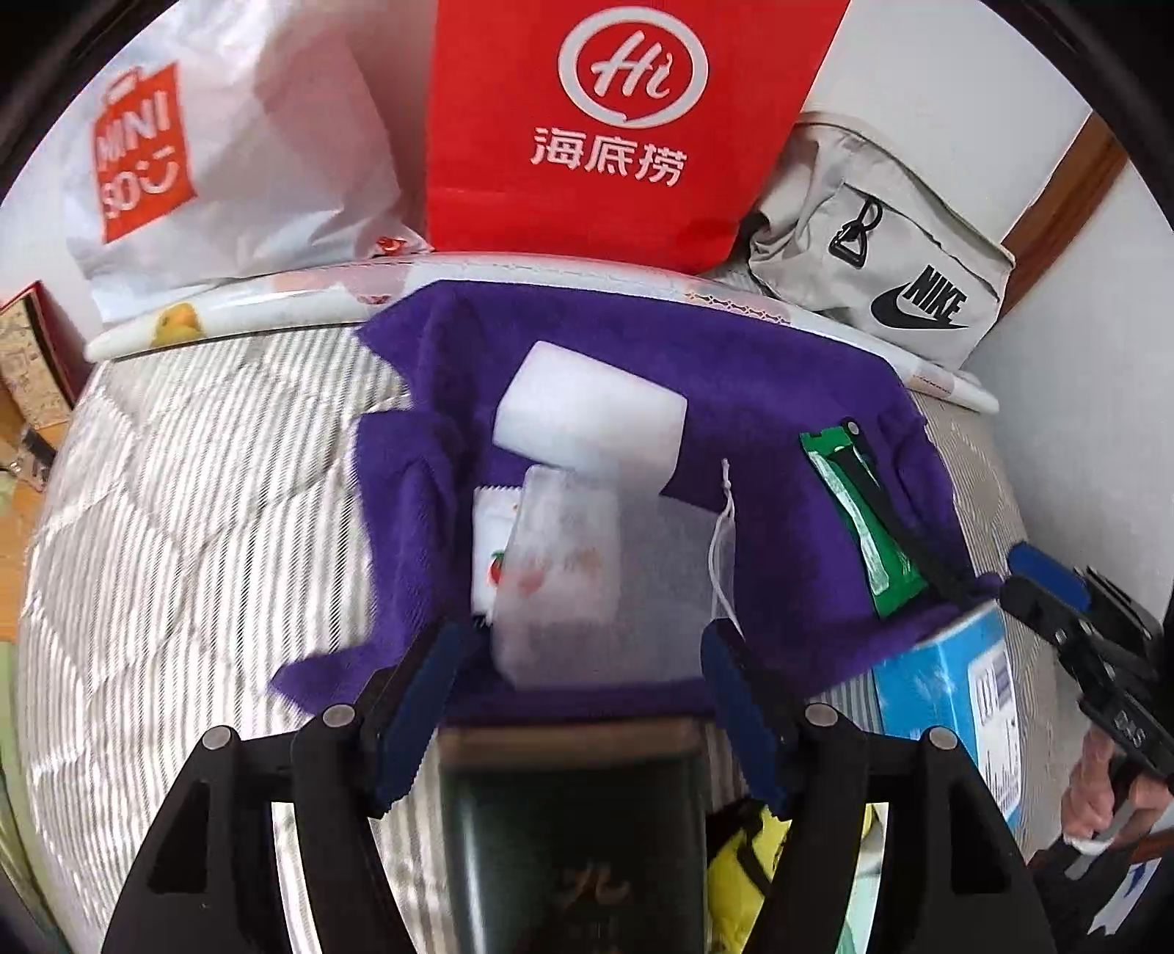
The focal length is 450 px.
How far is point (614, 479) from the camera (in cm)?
20.3
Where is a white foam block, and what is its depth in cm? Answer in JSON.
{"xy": [591, 422], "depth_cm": 19.2}
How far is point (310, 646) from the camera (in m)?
0.159
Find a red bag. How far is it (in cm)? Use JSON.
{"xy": [630, 124], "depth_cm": 19.5}
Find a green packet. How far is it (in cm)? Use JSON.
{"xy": [866, 529], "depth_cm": 23.6}
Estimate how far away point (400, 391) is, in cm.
21.9
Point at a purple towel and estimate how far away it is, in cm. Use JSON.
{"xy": [742, 410], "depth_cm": 26.0}
